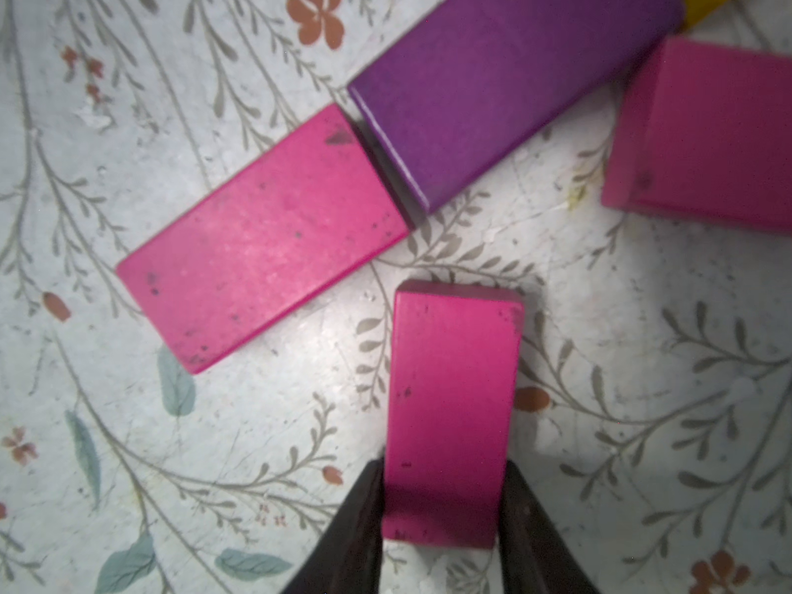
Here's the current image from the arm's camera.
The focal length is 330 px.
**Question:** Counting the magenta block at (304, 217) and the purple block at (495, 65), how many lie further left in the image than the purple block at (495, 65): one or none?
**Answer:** one

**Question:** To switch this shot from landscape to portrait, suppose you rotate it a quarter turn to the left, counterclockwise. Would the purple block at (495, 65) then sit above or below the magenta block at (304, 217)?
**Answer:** above

